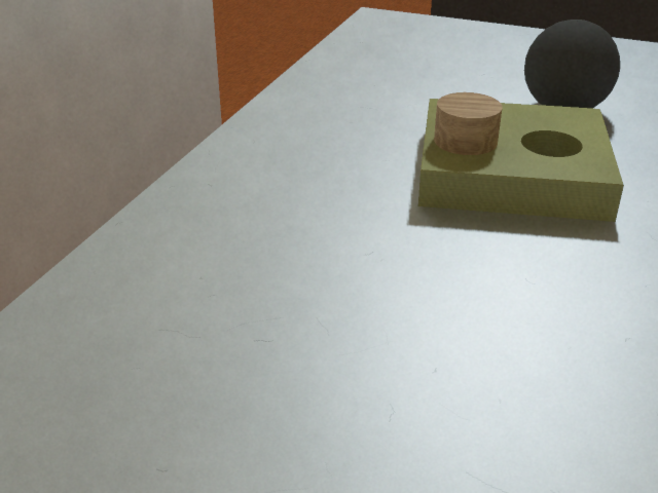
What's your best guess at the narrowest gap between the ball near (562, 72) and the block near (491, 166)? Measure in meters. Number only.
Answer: 0.019
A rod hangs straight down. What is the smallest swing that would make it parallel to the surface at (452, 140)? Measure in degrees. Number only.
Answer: 0
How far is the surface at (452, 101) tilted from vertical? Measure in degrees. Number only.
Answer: 90
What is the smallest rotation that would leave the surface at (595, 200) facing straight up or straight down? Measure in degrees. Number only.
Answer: 90
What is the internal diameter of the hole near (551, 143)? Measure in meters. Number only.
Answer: 0.037
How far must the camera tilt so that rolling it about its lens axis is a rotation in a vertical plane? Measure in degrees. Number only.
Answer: 33
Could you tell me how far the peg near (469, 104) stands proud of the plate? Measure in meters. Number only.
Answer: 0.024
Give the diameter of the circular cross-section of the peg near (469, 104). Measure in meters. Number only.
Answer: 0.039
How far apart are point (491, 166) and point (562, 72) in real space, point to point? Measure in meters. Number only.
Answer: 0.128
